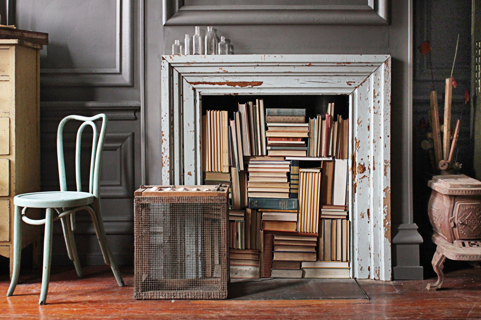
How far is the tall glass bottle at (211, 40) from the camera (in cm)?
224.4
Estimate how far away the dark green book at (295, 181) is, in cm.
229.7
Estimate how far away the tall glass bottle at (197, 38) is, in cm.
225.0
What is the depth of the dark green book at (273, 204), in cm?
230.7
